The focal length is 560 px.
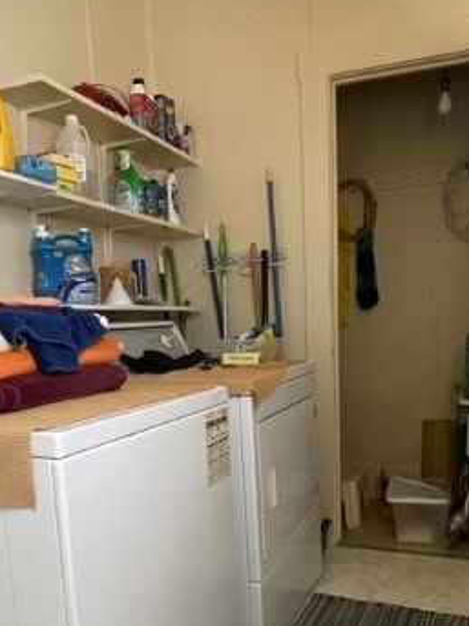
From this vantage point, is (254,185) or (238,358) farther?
(254,185)

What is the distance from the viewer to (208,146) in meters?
2.83

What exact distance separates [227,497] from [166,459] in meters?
0.35

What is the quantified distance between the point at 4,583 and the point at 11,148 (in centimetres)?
128

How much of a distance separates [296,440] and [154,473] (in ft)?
3.04

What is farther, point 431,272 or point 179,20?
point 431,272

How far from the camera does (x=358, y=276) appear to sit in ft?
11.7

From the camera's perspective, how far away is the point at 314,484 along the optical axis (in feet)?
7.22

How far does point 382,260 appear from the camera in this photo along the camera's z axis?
11.7ft

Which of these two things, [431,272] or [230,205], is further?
[431,272]

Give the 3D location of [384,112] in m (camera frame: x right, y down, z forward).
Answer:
(0.92, -1.15, 3.59)

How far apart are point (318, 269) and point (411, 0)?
3.61 feet

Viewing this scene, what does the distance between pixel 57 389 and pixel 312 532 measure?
52.3 inches

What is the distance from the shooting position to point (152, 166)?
281 cm

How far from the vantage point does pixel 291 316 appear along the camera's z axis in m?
2.64

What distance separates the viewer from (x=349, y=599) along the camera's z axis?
2.05m

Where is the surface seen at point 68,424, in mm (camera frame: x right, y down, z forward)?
(-297, 213, 1010)

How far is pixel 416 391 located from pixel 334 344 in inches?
45.7

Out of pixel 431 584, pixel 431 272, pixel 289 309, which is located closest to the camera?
pixel 431 584

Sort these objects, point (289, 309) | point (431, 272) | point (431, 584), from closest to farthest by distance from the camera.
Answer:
1. point (431, 584)
2. point (289, 309)
3. point (431, 272)

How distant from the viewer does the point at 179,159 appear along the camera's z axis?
2.74 meters

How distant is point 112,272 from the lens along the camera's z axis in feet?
7.56

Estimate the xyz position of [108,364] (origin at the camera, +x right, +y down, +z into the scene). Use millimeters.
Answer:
(-336, 158, 1540)
